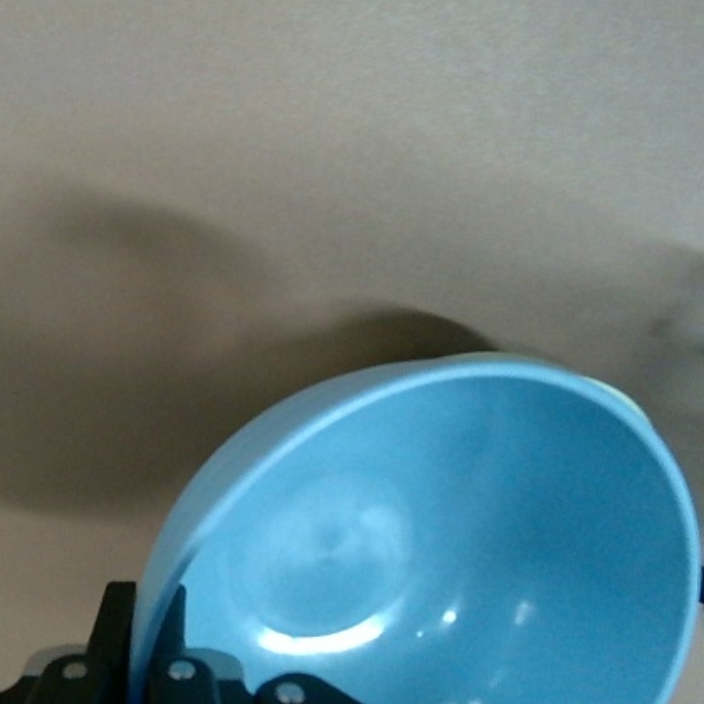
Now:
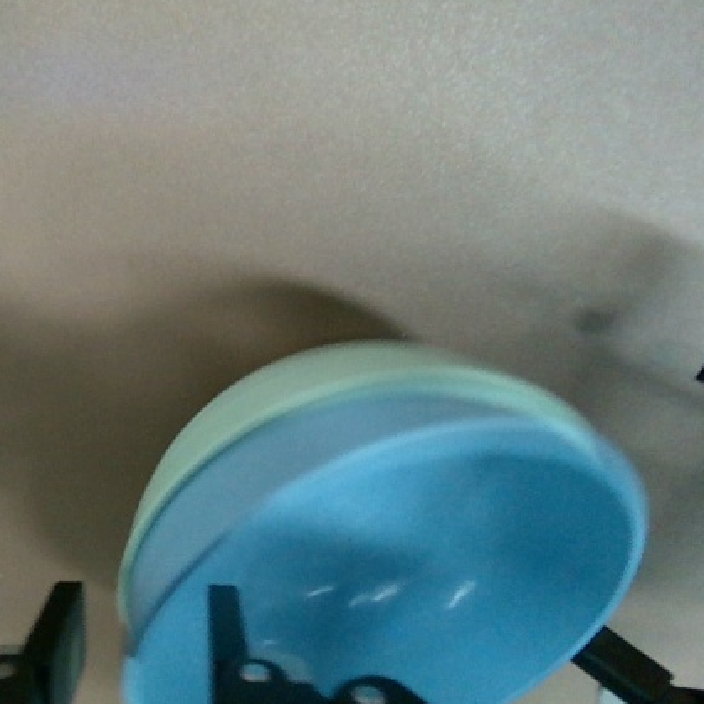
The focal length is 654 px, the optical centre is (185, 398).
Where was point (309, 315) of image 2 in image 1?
[421, 335]
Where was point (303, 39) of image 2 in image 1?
[423, 150]
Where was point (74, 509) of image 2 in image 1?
hidden
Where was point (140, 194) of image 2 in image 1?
[306, 260]
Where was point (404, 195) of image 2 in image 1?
[490, 247]
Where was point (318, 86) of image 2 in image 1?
[433, 179]
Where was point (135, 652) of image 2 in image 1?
moved
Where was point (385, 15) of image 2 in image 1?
[479, 131]
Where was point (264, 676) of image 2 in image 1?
on the gripper
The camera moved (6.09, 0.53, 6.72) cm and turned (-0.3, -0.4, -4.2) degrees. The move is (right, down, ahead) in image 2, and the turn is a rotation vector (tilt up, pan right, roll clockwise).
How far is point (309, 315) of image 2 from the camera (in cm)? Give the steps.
In image 1: (421, 335)
Lens distortion: small
With the camera's turn undone = (421, 335) rotated by (0.3, 0.4, 4.2) degrees = (430, 349)
Disparity in x = 430 - 309 = 121 px
Pixels from centre = 430 - 185 = 245 px
Depth = (focal length × move right - pixels from centre × move ahead) / disparity = (654 × 6.09 - 245 × 6.72) / 121 = (3982.86 - 1646.4) / 121 = 2336.46 / 121 = 19.3 cm
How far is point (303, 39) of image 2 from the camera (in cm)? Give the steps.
In image 1: (423, 150)
Lens distortion: small
With the camera's turn undone = (423, 150) rotated by (0.3, 0.4, 4.2) degrees = (446, 164)
Disparity in x = 446 - 303 = 143 px
Pixels from centre = 446 - 185 = 261 px
Depth = (focal length × move right - pixels from centre × move ahead) / disparity = (654 × 6.09 - 261 × 6.72) / 143 = (3982.86 - 1753.92) / 143 = 2228.94 / 143 = 15.6 cm
